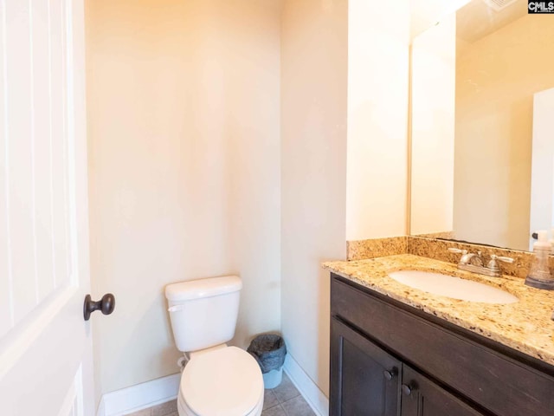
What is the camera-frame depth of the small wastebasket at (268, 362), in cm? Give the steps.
Edge pixels: (266, 332), (266, 389)
Physical size parallel to the image plane ≈ 36.7 cm
Size in pixels = 389 - 332 = 57 px
Focal length ≈ 250 px
Depth = focal length * physical size / size in pixels = 250 * 36.7 / 57 = 161.0 cm
